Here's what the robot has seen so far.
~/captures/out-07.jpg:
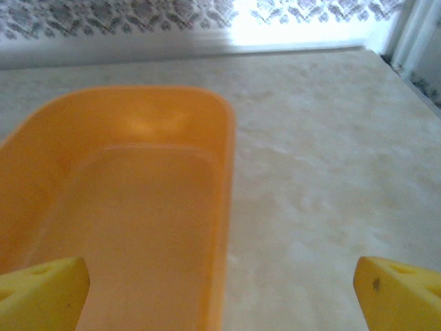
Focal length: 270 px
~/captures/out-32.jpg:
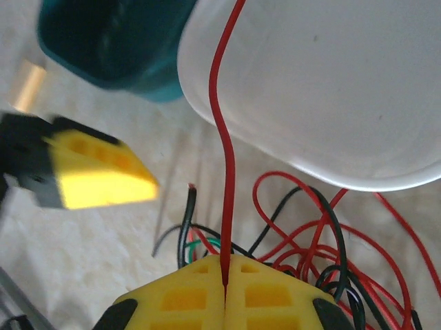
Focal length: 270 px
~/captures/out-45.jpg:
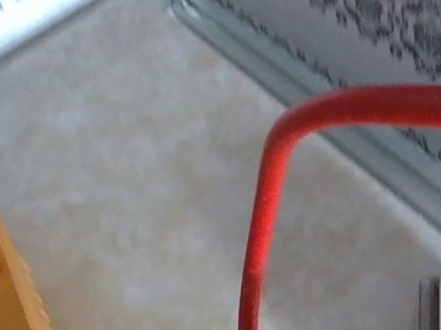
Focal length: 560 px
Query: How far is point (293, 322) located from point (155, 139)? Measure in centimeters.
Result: ~20.1 cm
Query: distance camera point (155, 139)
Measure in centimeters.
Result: ~47.8 cm
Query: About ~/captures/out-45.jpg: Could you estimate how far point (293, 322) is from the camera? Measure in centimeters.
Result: ~35.5 cm
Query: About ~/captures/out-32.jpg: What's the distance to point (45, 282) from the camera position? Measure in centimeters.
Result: ~28.5 cm
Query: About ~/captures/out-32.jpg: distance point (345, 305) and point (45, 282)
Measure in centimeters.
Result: ~29.1 cm
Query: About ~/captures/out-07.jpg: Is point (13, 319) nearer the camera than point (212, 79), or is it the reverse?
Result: point (13, 319)
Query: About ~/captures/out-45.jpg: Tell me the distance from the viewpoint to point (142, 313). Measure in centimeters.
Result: ~38.2 cm
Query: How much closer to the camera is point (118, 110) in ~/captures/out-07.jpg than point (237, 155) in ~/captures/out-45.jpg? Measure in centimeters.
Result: 20.4 cm
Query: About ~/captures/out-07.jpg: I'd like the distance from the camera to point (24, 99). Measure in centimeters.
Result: ~35.7 cm
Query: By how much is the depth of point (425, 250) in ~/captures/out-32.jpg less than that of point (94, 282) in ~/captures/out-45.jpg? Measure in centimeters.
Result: 24.8 cm
